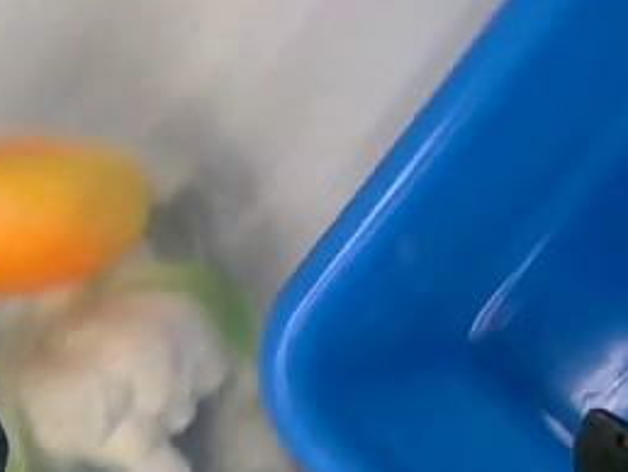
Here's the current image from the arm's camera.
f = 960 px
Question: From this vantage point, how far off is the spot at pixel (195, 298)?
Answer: 43.8 centimetres.

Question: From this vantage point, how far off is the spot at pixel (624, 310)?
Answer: 40.5 centimetres.

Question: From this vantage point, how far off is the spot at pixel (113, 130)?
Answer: 51.0 centimetres.

